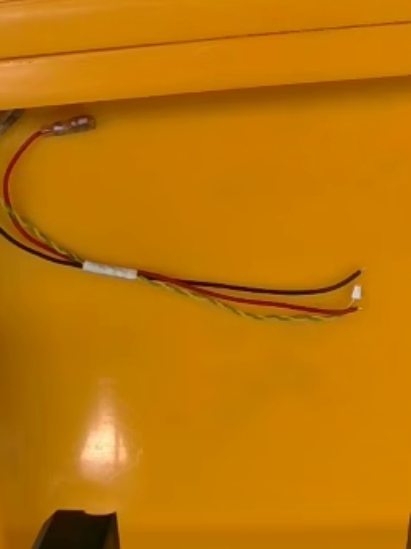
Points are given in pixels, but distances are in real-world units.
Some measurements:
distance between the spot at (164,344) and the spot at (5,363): 7.8 centimeters
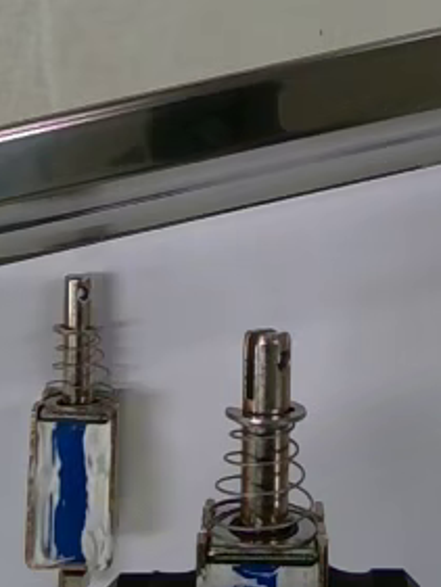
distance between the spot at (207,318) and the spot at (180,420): 2.1 centimeters
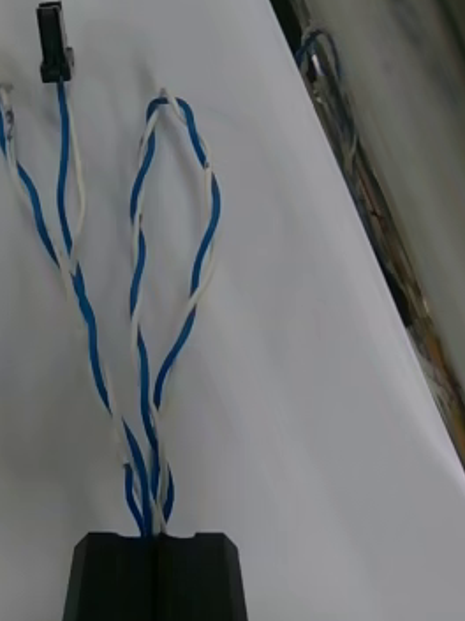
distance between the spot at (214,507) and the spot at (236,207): 5.4 centimeters
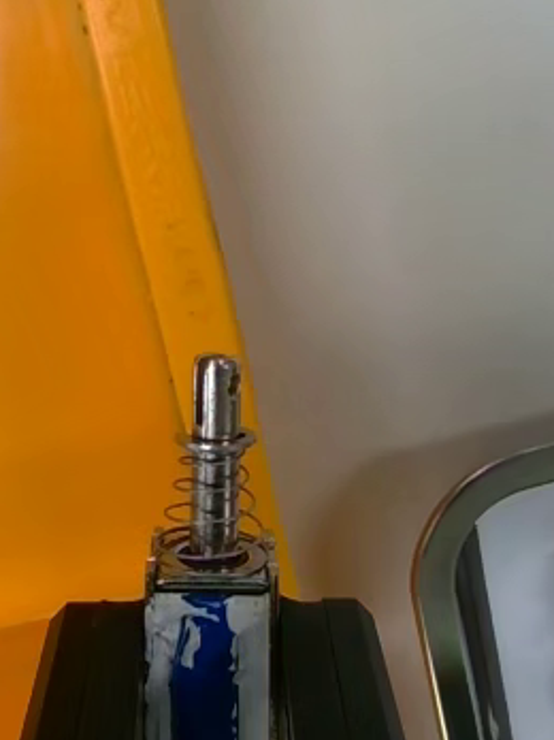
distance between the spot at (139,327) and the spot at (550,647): 17.2 centimeters
